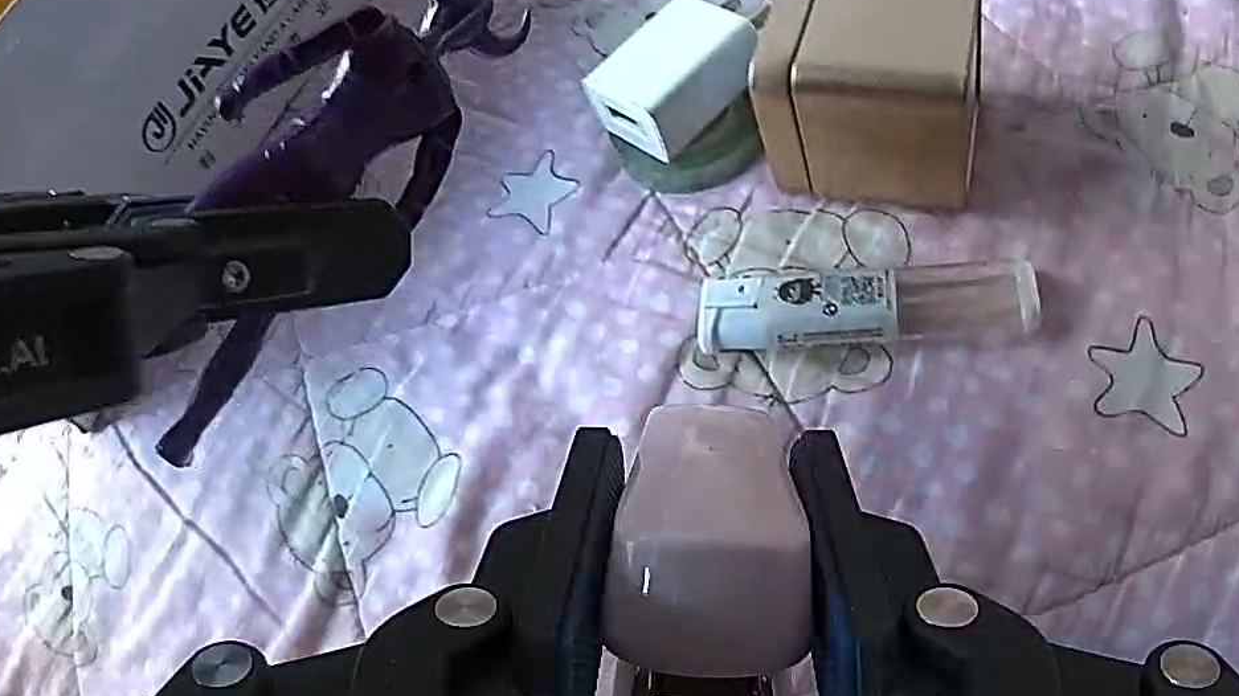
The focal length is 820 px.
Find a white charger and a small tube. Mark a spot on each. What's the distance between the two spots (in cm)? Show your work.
White charger: at (677, 70), depth ≈ 21.4 cm
Small tube: at (765, 308), depth ≈ 18.9 cm
Offset in the image plane ≈ 6.5 cm
Depth offset = 21.4 − 18.9 = 2.5 cm
Distance = √(offset in the image plane² + depth offset²) = √(6.5² + 2.5²) = 7.0 cm
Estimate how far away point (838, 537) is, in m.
0.09
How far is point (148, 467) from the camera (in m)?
0.22
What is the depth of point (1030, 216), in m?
0.20
